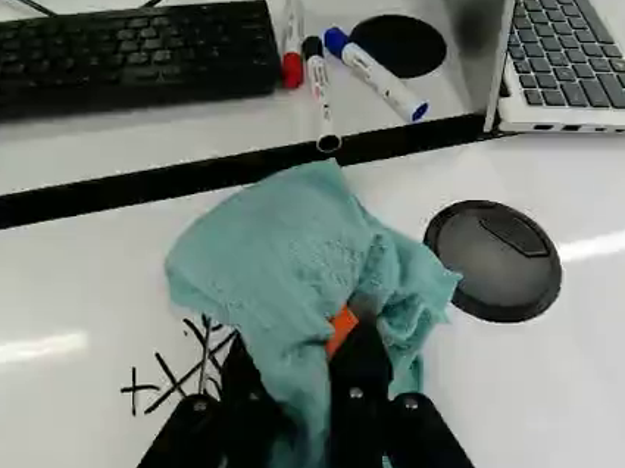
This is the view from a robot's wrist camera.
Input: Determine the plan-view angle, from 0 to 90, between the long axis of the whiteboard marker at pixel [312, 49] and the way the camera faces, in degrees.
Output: 9°
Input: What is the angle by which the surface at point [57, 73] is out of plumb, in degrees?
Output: 86°
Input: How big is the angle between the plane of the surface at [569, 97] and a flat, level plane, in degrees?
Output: 4°
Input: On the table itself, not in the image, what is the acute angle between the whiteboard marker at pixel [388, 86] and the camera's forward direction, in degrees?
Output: 40°
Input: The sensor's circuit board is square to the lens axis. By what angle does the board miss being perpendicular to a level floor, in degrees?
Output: 62°
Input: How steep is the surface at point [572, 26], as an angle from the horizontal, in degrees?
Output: 1°
